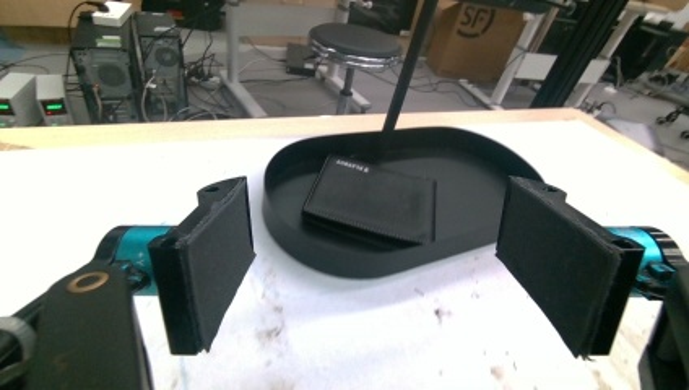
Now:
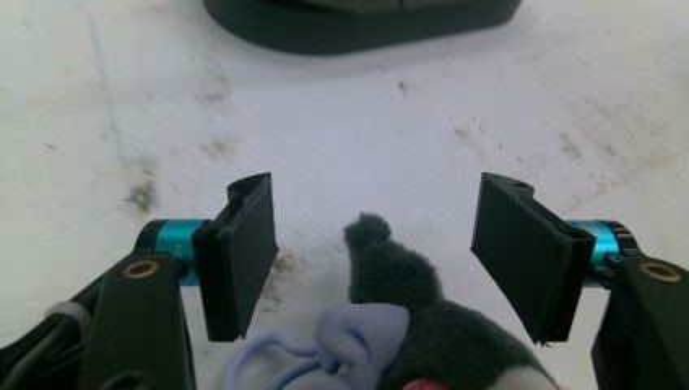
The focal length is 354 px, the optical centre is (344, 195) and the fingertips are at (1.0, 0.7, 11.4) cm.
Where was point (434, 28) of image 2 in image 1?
[464, 246]
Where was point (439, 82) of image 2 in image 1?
[471, 306]
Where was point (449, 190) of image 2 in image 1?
out of view
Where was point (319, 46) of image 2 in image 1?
[364, 271]
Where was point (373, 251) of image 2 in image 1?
out of view
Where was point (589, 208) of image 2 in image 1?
out of view
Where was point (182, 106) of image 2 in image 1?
[243, 344]
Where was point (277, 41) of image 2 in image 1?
[327, 267]
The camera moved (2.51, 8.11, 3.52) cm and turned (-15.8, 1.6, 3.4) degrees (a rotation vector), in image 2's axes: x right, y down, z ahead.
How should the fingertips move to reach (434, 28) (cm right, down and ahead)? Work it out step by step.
Same point in image 1: (464, 246)
Lens distortion: small
Without the rotation = (464, 246) rotated by (15.8, -1.6, -3.4) degrees = (453, 141)
Disparity in y = 141 − 28 = 113 px
Pixels from centre = 141 − 195 = -54 px
Depth = (focal length × move down − pixels from centre × move ahead) / disparity = (354 × 8.11 − (-54) × 3.52) / 113 = (2870.94 − (-190.08)) / 113 = 3061.02 / 113 = 27.1 cm
Right of the camera = (x − centre x) × depth / focal length = (434 − 344) × 27.1 / 354 = 6.9 cm
Down from the camera = (y − centre y) × depth / focal length = (28 − 195) × 27.1 / 354 = -12.8 cm
Offset = (right, down, depth) − fingertips = (6.9, -12.8, 27.1) − (1.0, 0.7, 11.4) = (5.9, -13.5, 15.7) cm
Between the fingers? no
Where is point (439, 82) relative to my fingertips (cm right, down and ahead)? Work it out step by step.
Same point in image 1: (471, 306)
Lens distortion: small
Without the rotation = (471, 306) rotated by (15.8, -1.6, -3.4) degrees = (458, 198)
Disparity in y = 198 − 82 = 116 px
Pixels from centre = 198 − 195 = 3 px
Depth = (focal length × move down − pixels from centre × move ahead) / disparity = (354 × 8.11 − 3 × 3.52) / 116 = (2870.94 − 10.56) / 116 = 2860.38 / 116 = 24.7 cm
Right of the camera = (x − centre x) × depth / focal length = (439 − 344) × 24.7 / 354 = 6.6 cm
Down from the camera = (y − centre y) × depth / focal length = (82 − 195) × 24.7 / 354 = -7.9 cm
Offset = (right, down, depth) − fingertips = (6.6, -7.9, 24.7) − (1.0, 0.7, 11.4) = (5.6, -8.6, 13.3) cm
Between the fingers? no
